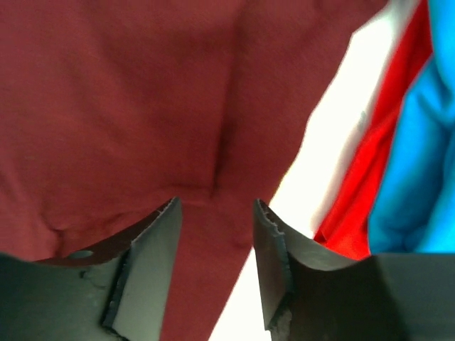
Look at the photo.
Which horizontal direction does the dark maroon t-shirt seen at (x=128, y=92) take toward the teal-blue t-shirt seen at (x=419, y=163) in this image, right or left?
right
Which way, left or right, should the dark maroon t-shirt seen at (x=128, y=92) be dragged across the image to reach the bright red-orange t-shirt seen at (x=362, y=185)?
right
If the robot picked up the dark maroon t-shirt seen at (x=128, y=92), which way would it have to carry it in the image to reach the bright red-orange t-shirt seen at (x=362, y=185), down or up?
down
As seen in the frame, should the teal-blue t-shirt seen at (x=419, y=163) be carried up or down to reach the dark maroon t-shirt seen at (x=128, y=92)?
up
